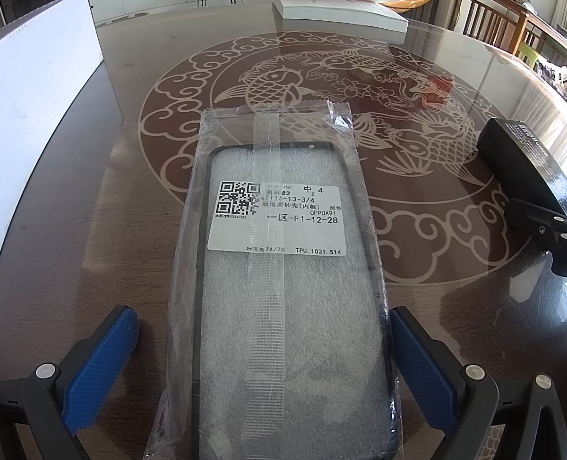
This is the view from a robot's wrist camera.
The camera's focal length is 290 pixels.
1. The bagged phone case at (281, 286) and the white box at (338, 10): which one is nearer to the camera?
The bagged phone case.
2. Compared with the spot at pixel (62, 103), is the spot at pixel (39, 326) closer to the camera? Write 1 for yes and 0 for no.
1
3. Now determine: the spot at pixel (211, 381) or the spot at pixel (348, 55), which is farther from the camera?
The spot at pixel (348, 55).
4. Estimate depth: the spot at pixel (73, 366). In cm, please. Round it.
6 centimetres.
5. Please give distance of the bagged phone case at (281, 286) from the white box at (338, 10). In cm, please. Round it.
42 centimetres.
